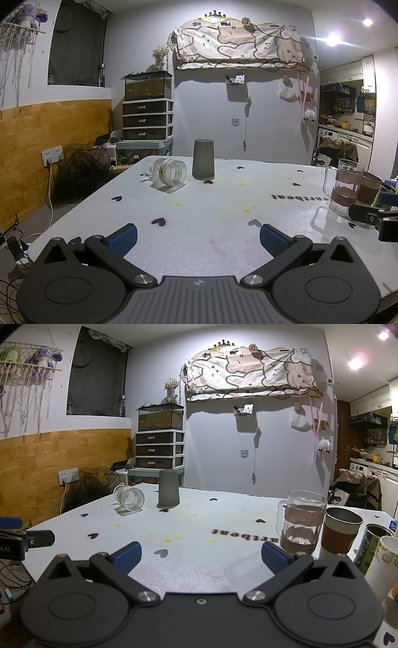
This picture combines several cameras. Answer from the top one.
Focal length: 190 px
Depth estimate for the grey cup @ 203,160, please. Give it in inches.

approximately 23.1 inches

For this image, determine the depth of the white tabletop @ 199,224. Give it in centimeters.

approximately 36.1 centimeters

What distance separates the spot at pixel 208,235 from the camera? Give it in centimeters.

approximately 32.8 centimeters

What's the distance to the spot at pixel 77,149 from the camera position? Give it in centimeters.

approximately 84.6 centimeters

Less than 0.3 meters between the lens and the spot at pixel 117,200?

nope

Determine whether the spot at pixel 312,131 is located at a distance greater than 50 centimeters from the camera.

yep

